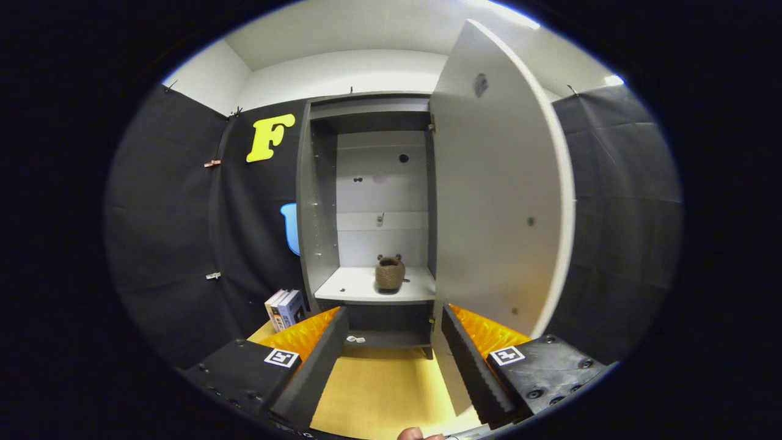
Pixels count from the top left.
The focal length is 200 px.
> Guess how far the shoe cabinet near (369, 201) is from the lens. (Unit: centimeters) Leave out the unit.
73.5
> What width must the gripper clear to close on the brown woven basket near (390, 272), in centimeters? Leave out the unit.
8.2
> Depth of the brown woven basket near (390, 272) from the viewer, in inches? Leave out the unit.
20.2
